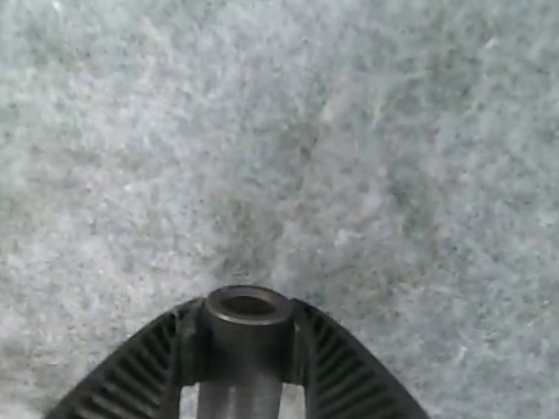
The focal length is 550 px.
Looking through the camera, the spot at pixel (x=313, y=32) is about 12.4 centimeters away.
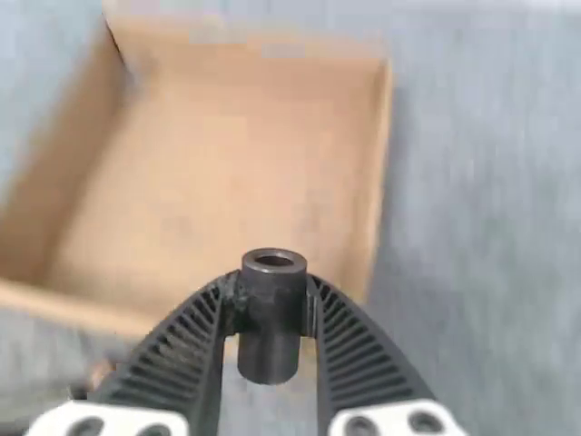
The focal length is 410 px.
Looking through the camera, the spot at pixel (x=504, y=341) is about 20.4 centimeters away.
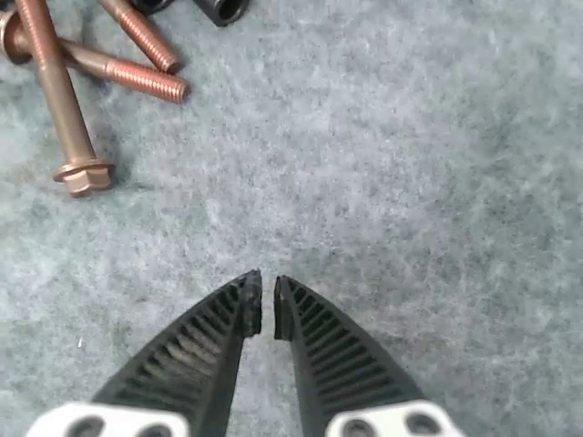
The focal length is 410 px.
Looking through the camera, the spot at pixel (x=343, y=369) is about 9.0 centimeters away.
